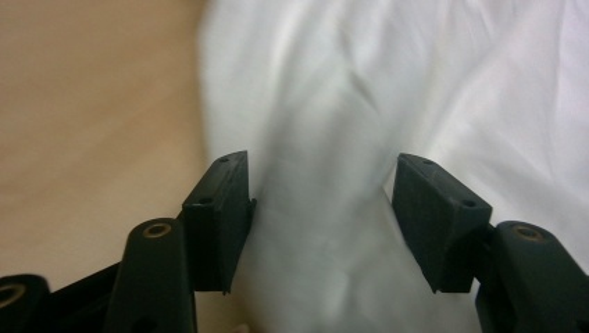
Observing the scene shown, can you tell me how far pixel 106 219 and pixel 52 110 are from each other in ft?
0.23

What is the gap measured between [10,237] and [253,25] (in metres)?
0.16

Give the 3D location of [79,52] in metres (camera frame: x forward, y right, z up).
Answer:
(0.169, -0.122, 0.065)

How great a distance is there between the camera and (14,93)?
15.2cm

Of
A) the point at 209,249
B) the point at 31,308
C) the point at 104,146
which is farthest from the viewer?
the point at 104,146

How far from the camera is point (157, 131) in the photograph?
5.85 inches

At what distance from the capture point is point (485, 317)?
66mm

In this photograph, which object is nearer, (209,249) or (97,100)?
(209,249)

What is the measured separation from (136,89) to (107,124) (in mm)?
24

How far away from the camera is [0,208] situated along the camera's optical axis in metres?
0.12

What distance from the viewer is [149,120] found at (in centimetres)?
15.1

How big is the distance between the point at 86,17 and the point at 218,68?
94 millimetres

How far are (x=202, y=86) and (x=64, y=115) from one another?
68mm

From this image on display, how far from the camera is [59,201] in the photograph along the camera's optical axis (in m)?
0.13

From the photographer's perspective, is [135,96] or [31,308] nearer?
[31,308]

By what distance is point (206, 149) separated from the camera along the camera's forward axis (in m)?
0.14

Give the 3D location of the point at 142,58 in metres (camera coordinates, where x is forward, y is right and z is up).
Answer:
(0.169, -0.086, 0.061)

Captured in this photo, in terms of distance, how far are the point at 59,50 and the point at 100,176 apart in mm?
90

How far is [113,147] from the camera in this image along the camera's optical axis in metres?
0.14

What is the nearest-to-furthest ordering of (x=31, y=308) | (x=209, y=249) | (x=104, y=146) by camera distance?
(x=31, y=308), (x=209, y=249), (x=104, y=146)

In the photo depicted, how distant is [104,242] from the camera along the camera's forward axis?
0.12m

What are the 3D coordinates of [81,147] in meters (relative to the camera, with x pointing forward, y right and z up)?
(0.142, -0.101, 0.009)
